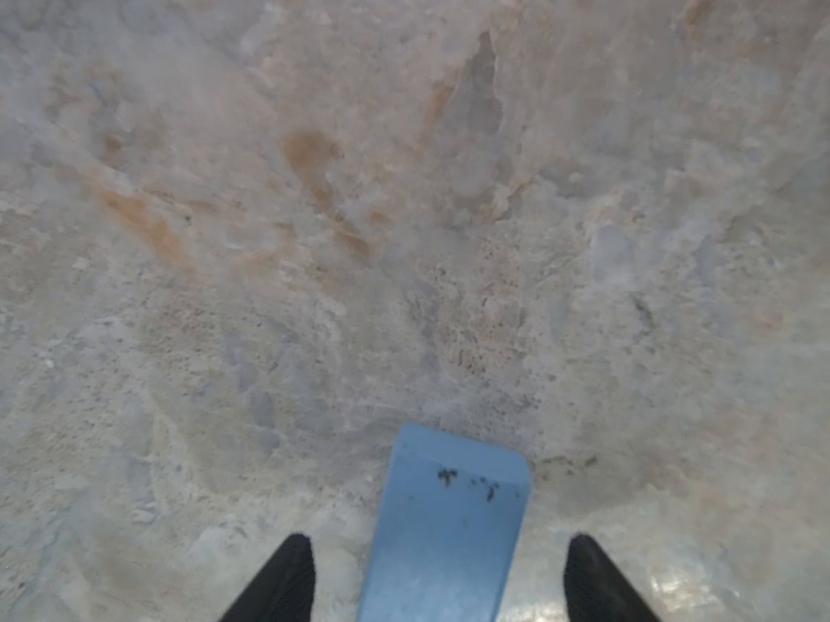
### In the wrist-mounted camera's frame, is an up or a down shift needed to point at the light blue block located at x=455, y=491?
up

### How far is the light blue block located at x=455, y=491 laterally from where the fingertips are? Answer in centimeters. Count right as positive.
0.2

